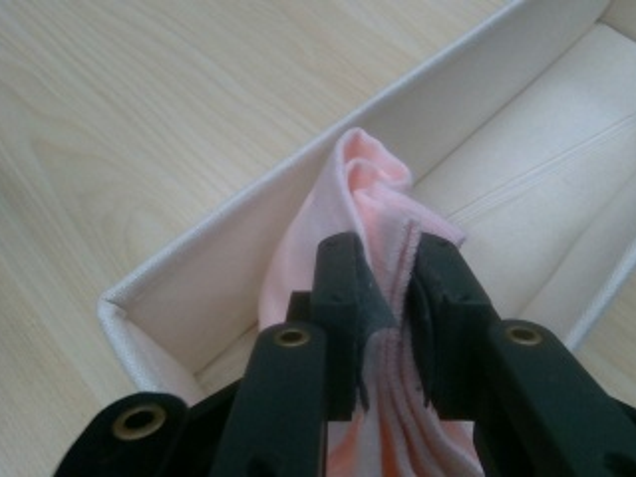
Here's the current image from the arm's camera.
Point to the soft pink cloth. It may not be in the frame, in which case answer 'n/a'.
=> [360, 209]
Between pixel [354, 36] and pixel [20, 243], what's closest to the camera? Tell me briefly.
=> Pixel [20, 243] is nearer the lens.
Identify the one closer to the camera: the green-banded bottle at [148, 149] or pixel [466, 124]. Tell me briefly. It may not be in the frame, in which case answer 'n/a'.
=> n/a
